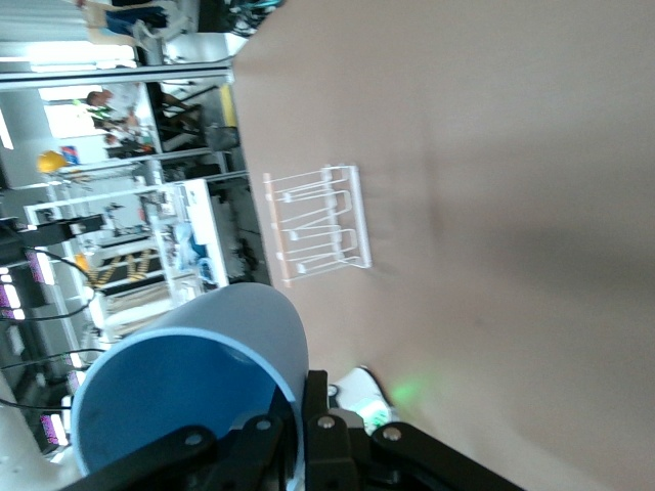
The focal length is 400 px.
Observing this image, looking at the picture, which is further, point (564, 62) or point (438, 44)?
point (438, 44)

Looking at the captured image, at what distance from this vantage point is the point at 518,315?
0.567 m

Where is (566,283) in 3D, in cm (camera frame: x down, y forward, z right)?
(4.6, 48.9, 29.4)

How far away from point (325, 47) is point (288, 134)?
325 millimetres

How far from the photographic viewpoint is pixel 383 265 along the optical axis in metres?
0.859

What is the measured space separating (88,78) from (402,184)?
45.26 inches

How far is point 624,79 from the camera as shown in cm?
38.3

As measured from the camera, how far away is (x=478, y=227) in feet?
1.955

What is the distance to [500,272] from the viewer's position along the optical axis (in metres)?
0.577

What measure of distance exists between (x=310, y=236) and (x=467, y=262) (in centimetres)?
59.4

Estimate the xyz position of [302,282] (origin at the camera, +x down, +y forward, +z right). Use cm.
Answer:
(11.8, 131.7, -9.2)

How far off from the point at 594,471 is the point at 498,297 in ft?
0.826

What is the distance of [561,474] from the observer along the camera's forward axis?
568 millimetres

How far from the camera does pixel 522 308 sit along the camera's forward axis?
0.558 meters

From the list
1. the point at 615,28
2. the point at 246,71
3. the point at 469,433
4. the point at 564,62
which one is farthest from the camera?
the point at 246,71

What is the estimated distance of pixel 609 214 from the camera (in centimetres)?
42.5

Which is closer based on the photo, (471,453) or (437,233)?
(437,233)

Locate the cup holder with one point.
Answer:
(314, 225)
